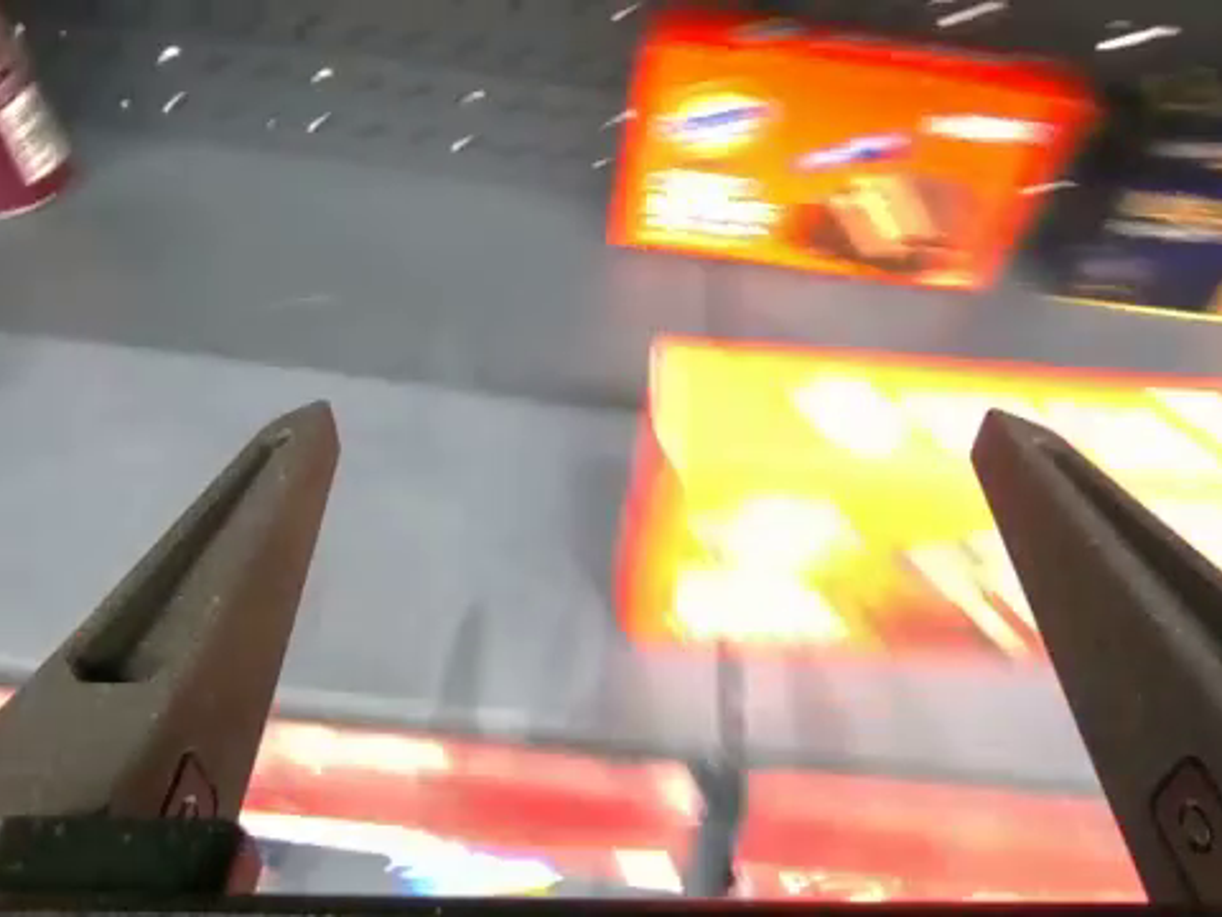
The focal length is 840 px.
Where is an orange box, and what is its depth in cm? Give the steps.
Location: (846, 154)
Endpoints: (629, 121), (1053, 180)
Span in the image = sqrt((1053 - 629)**2 + (180 - 121)**2) = 428 px
Physical span ~ 19.8 cm
Depth = focal length * physical span / span in the image = 840 * 19.8 / 428 = 38.9 cm
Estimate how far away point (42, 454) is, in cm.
31.0
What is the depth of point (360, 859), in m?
0.24
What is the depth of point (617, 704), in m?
0.27
